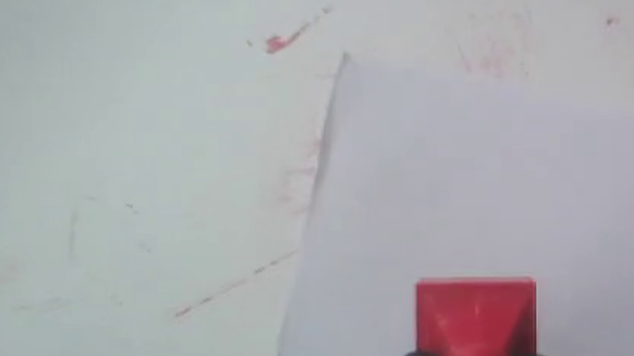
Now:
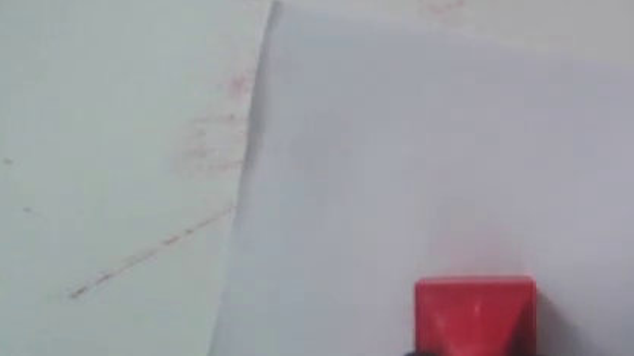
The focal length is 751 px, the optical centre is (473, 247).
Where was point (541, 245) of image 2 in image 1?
[563, 275]
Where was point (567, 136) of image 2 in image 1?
[585, 186]
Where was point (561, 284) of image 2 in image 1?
[580, 308]
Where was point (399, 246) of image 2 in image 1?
[446, 275]
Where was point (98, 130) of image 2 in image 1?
[203, 180]
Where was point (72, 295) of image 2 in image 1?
[178, 314]
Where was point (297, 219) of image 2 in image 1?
[362, 252]
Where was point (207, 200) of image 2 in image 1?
[289, 237]
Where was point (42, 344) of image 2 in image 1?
[152, 354]
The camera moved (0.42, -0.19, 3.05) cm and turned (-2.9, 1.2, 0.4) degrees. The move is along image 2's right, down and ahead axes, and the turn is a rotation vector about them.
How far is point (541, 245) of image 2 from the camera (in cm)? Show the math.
Same point in image 1: (563, 275)
Lens distortion: small
Without the rotation = (563, 275) rotated by (2.9, -1.2, -0.4) degrees = (547, 236)
Parallax in y = 236 − 245 = -9 px, too small to triangulate
Estimated depth ≈ 14.7 cm
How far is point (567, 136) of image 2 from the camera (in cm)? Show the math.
Same point in image 1: (585, 186)
Lens distortion: small
Without the rotation = (585, 186) rotated by (2.9, -1.2, -0.4) degrees = (569, 147)
Parallax in y = 147 − 136 = 11 px
Pixels from centre = 147 − 247 = -100 px
Depth = (focal length × move down − pixels from centre × move ahead) / parallax = (751 × (-0.19) − (-100) × 3.05) / 11 = (-142.69 − (-305)) / 11 = 162.31 / 11 = 14.8 cm
